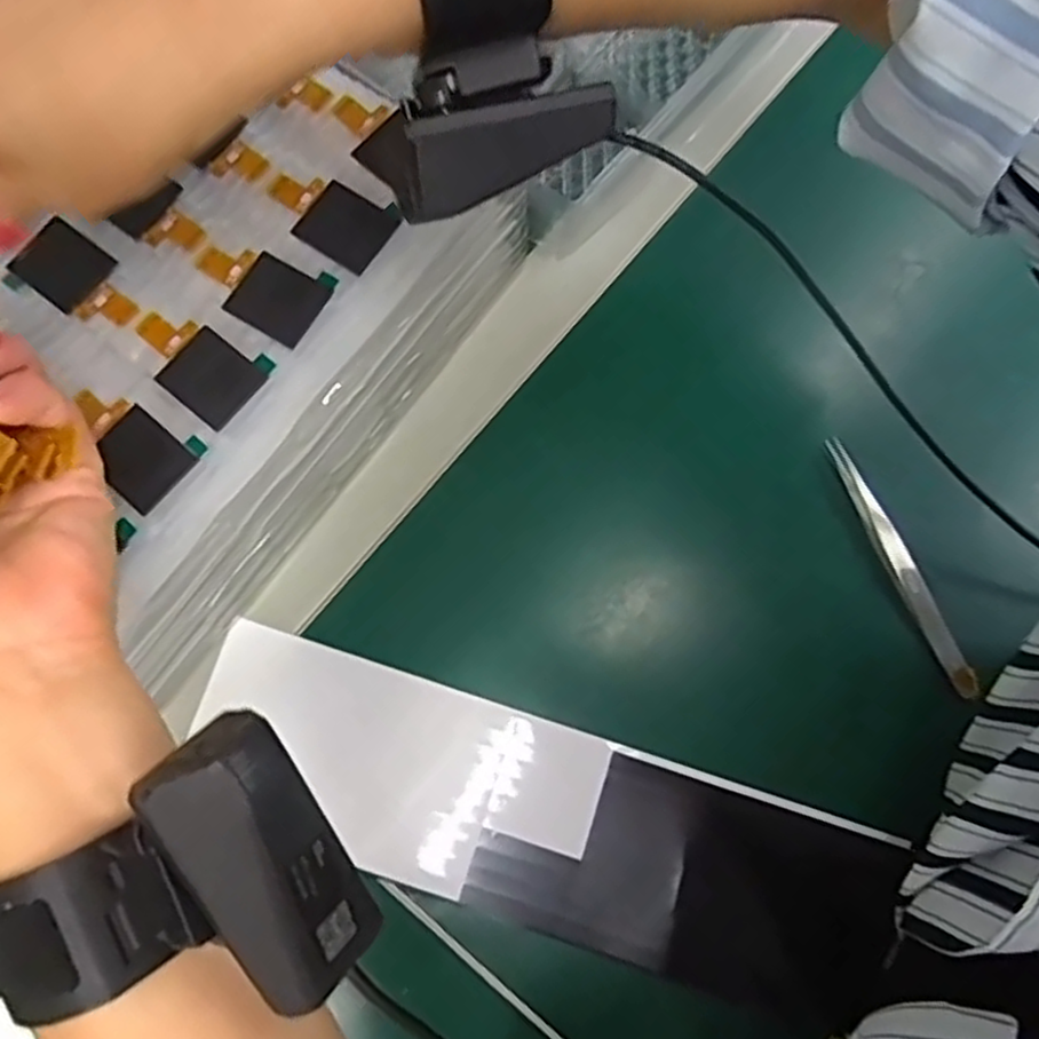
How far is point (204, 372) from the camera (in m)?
0.293
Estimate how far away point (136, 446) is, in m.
0.287
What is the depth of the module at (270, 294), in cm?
30.2
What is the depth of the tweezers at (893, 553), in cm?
37.0
